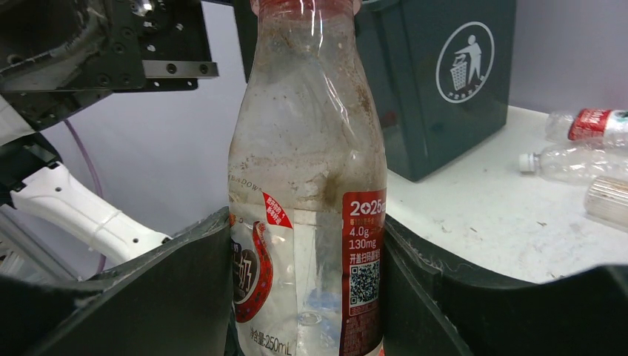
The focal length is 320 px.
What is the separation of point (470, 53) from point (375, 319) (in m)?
0.550

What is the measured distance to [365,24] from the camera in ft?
1.527

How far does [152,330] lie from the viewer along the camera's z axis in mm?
65

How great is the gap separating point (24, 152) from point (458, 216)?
2.072 ft

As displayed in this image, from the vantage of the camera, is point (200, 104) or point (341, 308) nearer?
point (341, 308)

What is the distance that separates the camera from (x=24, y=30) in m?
0.132

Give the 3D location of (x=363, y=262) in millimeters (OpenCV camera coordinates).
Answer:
(17, 28, 108)

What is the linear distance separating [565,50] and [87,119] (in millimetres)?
885

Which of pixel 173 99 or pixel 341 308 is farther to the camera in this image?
pixel 173 99

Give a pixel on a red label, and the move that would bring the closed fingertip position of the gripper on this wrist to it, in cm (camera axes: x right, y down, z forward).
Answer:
(363, 271), offset (2.0, 1.3, -4.1)

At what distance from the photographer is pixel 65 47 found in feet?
0.456

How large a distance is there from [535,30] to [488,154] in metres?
0.251

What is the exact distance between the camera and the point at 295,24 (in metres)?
0.108

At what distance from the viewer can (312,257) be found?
0.106 m

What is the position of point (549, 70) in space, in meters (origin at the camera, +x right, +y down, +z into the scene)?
(0.467, -0.209, 0.623)

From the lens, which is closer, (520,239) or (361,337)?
(361,337)

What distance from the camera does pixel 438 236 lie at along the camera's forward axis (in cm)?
50.8

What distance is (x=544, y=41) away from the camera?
1.981ft
